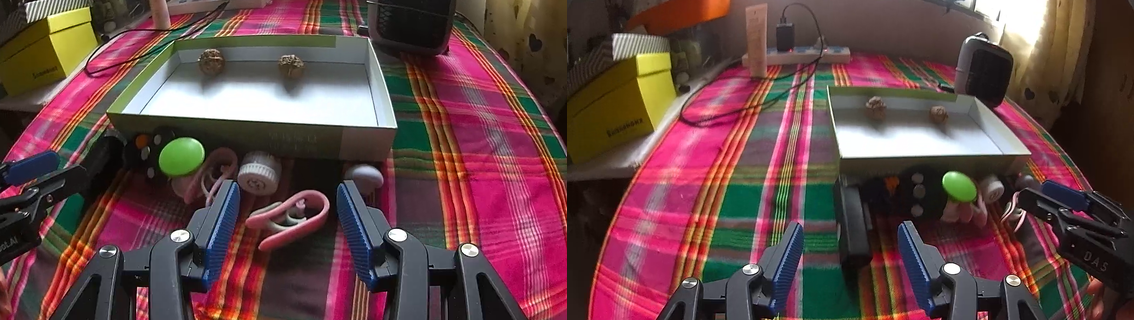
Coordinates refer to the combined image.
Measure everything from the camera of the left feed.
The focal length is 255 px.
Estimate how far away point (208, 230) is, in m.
0.081
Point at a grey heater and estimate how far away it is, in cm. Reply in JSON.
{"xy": [412, 2], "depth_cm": 25.7}
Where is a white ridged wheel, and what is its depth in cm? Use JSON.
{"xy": [259, 174], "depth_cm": 15.1}
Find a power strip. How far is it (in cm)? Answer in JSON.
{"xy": [222, 0], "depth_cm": 46.8}
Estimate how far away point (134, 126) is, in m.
0.192
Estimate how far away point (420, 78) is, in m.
0.261
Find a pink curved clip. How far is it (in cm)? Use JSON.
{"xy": [292, 218], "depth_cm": 14.5}
